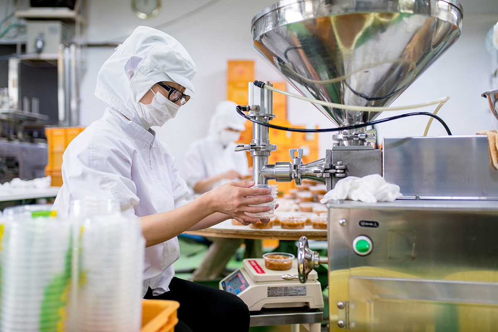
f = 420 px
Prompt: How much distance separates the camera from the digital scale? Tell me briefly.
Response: About 4.4 feet.

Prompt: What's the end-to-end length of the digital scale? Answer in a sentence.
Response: I make the digital scale about 1.1 feet.

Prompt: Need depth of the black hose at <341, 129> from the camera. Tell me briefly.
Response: About 3.6 feet from the camera.

